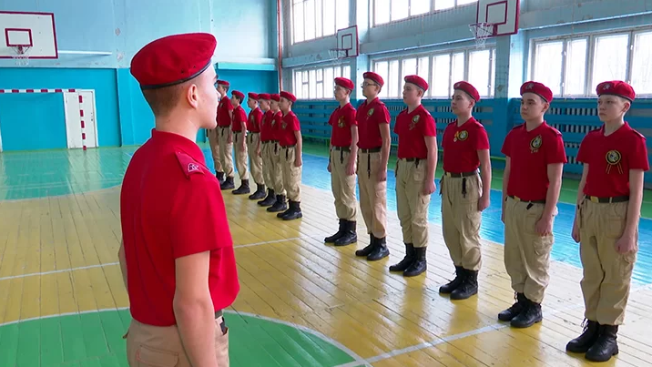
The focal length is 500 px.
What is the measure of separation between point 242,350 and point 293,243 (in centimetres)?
263

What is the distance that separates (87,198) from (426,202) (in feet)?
21.1

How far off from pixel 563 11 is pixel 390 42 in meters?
5.40

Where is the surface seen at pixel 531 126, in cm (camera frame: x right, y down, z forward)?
(144, -40, 352)

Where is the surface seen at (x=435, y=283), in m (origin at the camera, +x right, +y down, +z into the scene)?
(1.00, 0.91, 4.57)

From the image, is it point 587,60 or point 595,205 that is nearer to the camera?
point 595,205

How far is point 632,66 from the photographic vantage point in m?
9.04

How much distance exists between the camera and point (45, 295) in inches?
175

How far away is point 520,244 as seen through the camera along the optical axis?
3614 millimetres

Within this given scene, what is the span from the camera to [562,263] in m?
5.02

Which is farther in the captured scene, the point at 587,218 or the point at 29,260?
the point at 29,260

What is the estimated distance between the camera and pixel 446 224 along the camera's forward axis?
4.29 metres

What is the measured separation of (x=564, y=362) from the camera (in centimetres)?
315

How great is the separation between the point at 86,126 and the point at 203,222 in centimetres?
1867

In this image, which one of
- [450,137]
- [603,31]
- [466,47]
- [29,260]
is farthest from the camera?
[466,47]

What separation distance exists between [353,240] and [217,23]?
15.7 meters

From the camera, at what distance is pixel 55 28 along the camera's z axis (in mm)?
15986

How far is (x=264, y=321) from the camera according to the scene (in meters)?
3.85

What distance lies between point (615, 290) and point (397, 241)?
118 inches

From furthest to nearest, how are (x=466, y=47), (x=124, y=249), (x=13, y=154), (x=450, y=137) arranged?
1. (x=13, y=154)
2. (x=466, y=47)
3. (x=450, y=137)
4. (x=124, y=249)

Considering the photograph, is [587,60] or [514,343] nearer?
[514,343]

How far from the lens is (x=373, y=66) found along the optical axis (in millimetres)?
15943

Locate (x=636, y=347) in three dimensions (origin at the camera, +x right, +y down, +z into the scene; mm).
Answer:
(2062, 1087, 3327)
